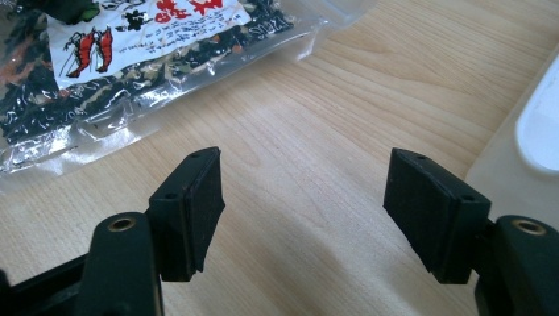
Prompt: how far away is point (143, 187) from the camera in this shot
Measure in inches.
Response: The depth is 6 in.

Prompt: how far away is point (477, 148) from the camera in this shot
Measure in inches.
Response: The depth is 7 in.

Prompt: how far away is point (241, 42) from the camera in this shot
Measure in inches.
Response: The depth is 7 in.

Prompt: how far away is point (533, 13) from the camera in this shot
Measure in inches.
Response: The depth is 9 in.

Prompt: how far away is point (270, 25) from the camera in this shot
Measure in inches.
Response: The depth is 8 in.

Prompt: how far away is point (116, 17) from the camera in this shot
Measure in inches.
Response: The depth is 7 in.

